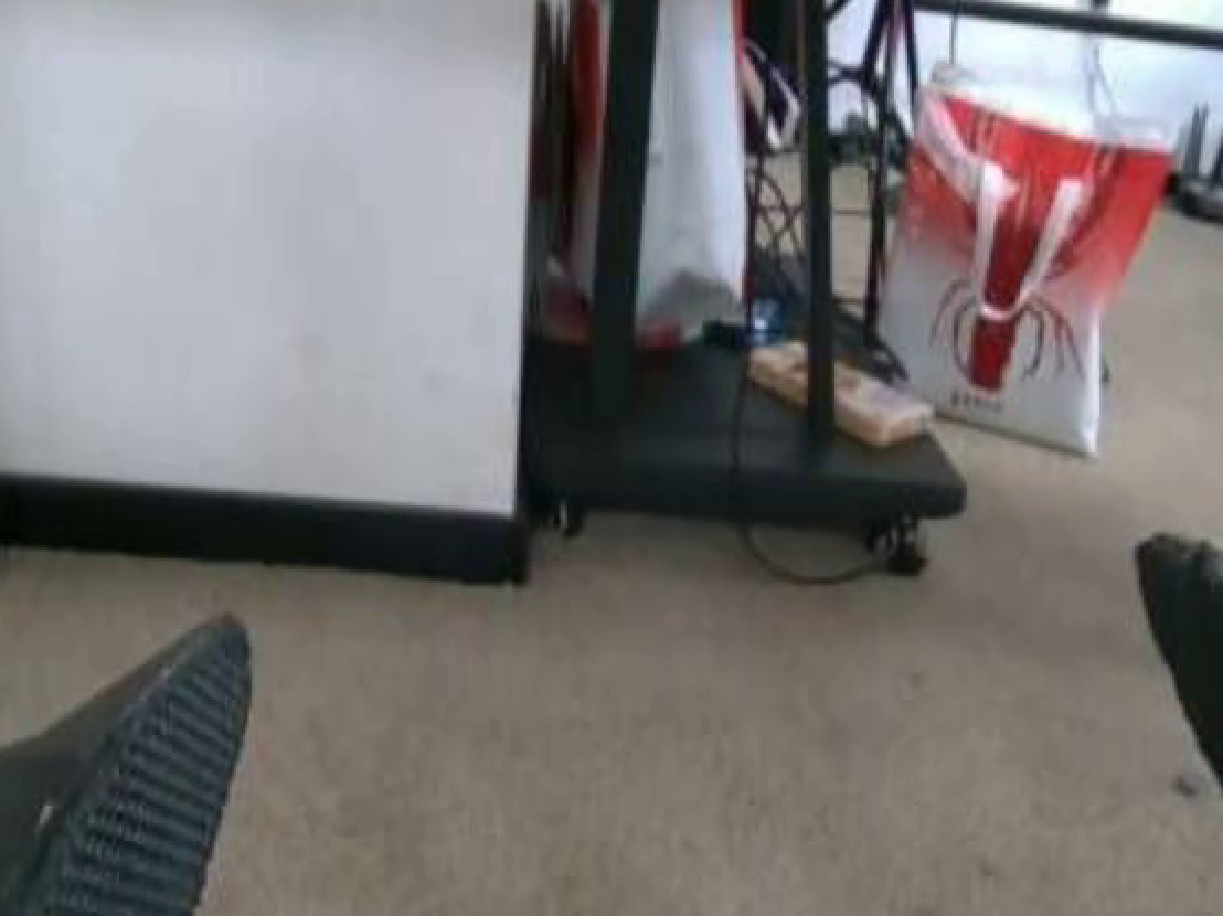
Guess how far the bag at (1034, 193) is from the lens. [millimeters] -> ~1226 millimeters
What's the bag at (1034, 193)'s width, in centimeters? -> ~25 centimeters
